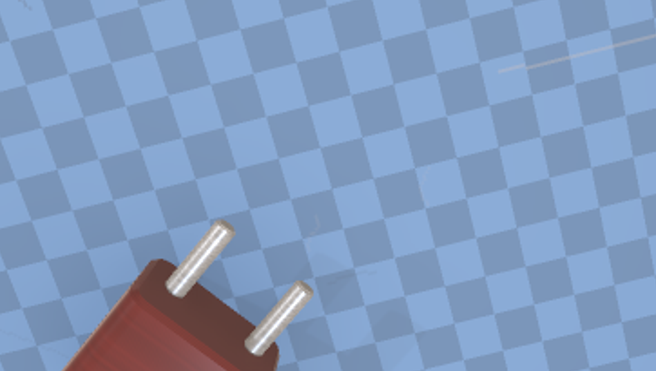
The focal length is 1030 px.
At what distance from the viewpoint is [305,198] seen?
20.9 cm

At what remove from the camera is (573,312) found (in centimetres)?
21.1

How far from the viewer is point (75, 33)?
0.204 meters

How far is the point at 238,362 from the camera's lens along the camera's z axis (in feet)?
0.637

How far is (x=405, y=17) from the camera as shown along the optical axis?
200mm

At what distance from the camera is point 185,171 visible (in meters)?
0.209

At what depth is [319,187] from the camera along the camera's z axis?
0.683ft
